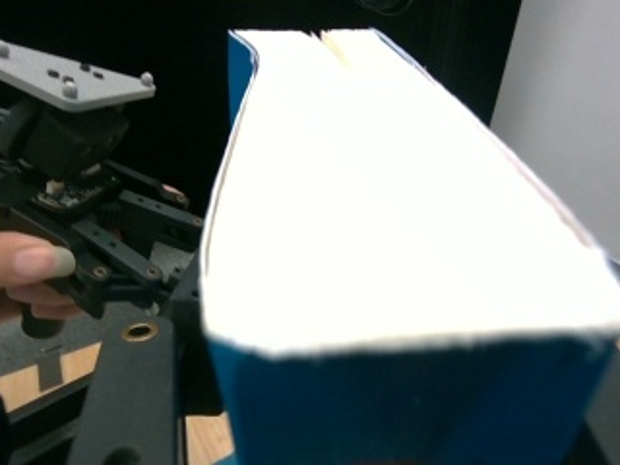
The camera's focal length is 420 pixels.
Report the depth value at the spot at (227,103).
Looks like 131 cm.
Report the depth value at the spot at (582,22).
Looks like 129 cm.
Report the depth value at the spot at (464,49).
Looks like 133 cm.
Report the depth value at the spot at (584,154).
Looks like 138 cm.
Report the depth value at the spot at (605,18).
Looks like 124 cm.
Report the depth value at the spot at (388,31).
Looks like 139 cm.
